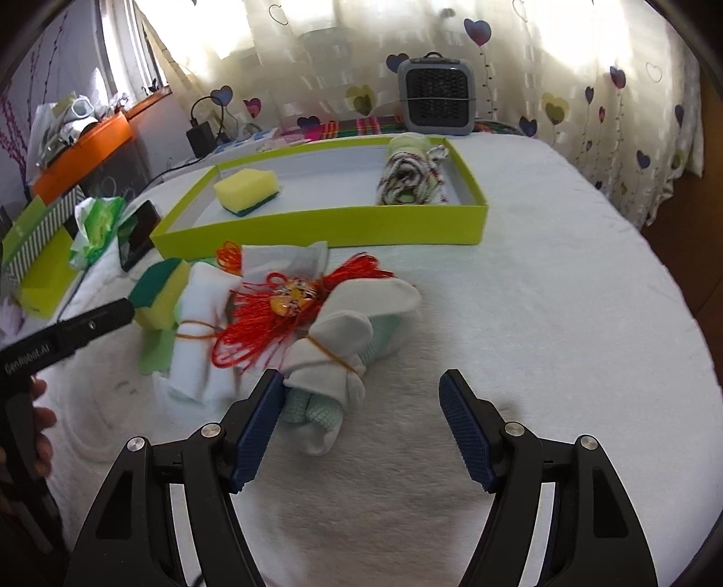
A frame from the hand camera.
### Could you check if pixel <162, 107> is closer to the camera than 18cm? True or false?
False

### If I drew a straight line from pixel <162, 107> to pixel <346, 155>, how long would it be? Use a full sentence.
Pixel <162, 107> and pixel <346, 155> are 53cm apart.

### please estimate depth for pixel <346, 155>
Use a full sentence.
The scene depth at pixel <346, 155> is 27cm.

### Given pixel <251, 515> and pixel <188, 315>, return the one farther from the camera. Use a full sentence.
As for pixel <251, 515> and pixel <188, 315>, the farther away is pixel <188, 315>.

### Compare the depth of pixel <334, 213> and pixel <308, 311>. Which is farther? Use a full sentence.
Comparing how far pixel <334, 213> and pixel <308, 311> are from the camera, the farther is pixel <334, 213>.

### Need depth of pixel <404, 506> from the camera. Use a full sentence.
Looking through the camera, pixel <404, 506> is about 10cm away.

